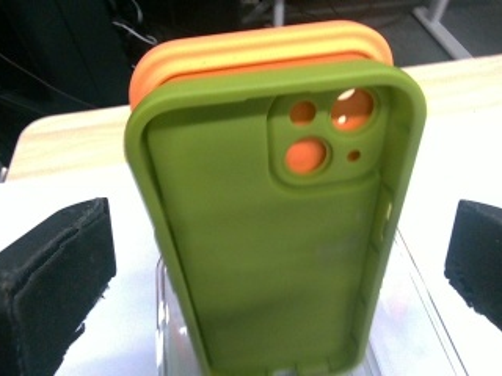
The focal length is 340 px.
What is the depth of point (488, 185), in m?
0.239
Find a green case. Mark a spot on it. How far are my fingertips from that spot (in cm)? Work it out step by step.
Where the fingertips would meet: at (278, 210), depth ≈ 11.4 cm
Green case: at (270, 235), depth ≈ 11.6 cm
Forward = object depth - fingertip depth = 11.6 - 11.4 = 0.2 cm
Right of the fingertips ≈ -0.2 cm
Down from the fingertips ≈ 0.9 cm
Total distance = √(forward² + right² + down²) = √(0.2² + (-0.2)² + 0.9²) = 0.9 cm
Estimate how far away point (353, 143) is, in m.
0.100
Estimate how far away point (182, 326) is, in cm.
19.6
